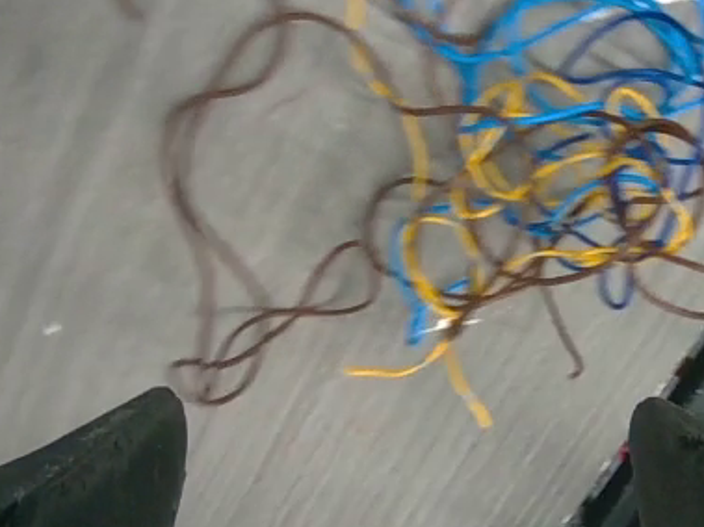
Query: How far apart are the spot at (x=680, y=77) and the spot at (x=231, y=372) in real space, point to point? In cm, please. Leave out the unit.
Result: 18
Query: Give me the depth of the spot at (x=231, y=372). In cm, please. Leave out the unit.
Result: 27
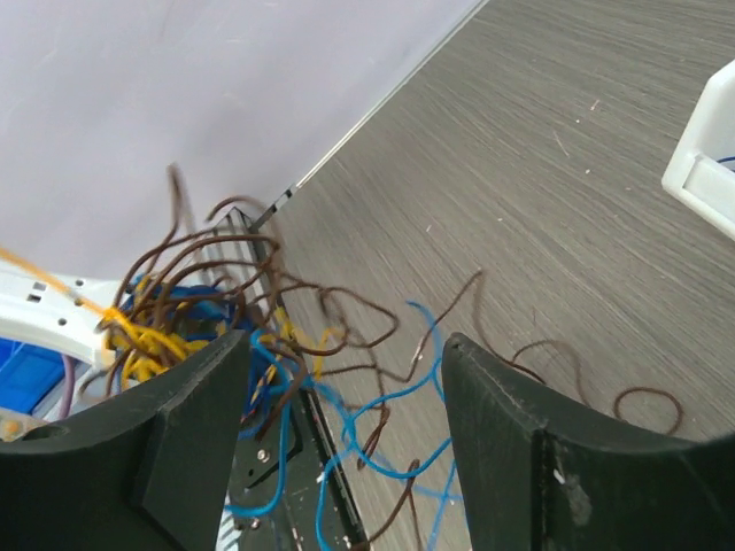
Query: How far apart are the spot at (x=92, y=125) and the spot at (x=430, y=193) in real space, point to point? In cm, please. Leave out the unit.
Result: 42
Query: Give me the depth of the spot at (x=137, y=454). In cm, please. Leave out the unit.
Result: 7
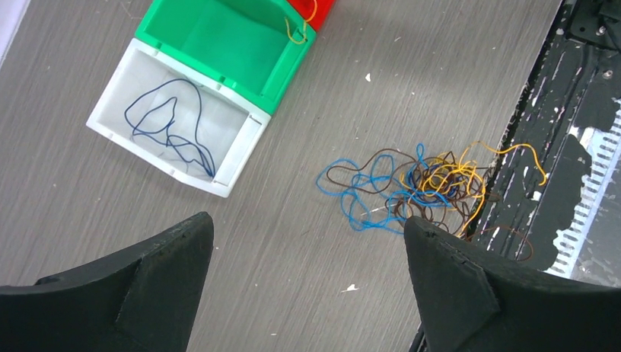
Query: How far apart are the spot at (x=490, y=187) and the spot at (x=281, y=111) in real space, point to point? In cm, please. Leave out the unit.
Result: 29
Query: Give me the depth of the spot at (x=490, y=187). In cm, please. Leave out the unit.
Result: 42
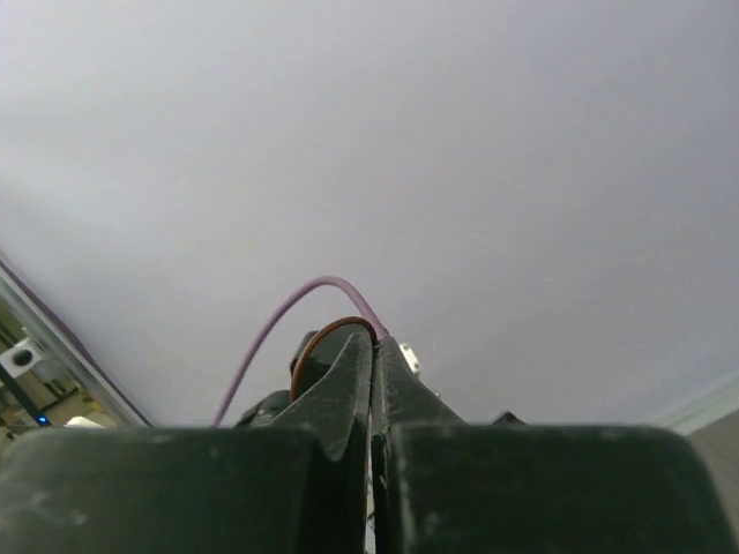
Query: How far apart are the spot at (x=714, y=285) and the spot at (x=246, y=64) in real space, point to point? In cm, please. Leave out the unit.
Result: 72
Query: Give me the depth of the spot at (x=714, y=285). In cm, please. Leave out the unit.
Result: 71
